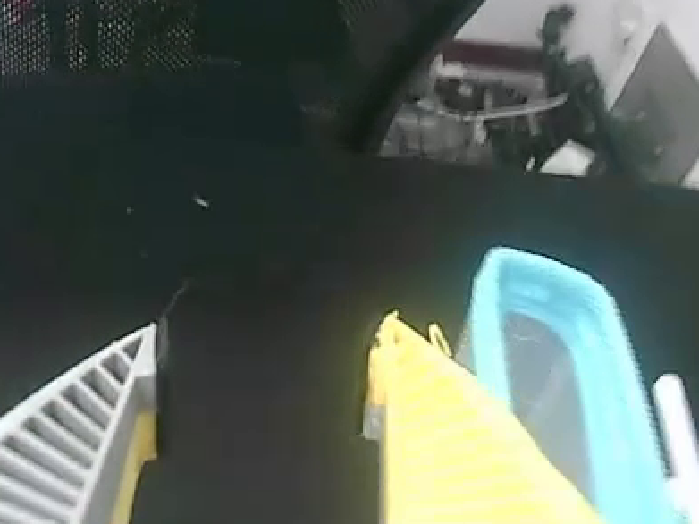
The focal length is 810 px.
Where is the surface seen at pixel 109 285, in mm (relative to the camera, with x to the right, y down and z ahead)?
(-130, 13, 433)

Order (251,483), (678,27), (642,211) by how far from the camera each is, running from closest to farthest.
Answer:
(251,483), (642,211), (678,27)

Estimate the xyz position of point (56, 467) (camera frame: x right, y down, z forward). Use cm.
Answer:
(-3.4, 2.4, 9.4)

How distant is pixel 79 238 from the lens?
1.481 ft

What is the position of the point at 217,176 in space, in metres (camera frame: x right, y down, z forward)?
(-0.083, -0.054, 0.505)

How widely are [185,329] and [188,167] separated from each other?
12.8 centimetres

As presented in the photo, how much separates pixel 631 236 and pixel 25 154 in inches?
14.94

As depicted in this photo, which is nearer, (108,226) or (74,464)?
(74,464)

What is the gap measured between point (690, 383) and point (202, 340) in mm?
254

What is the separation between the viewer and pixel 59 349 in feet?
1.314

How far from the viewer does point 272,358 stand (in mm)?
420

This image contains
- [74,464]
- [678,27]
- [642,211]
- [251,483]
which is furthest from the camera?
[678,27]

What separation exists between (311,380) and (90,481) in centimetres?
32.4

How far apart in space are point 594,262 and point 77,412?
442 mm

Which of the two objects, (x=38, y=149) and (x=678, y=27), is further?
(x=678, y=27)

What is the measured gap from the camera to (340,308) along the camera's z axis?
1.475ft

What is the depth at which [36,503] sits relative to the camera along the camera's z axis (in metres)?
0.089

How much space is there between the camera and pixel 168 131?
0.555 meters

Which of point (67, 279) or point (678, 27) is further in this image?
point (678, 27)

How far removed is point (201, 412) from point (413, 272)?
0.152 m

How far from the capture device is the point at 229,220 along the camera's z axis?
48.0cm

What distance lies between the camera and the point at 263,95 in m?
0.546

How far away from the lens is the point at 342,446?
1.295 ft
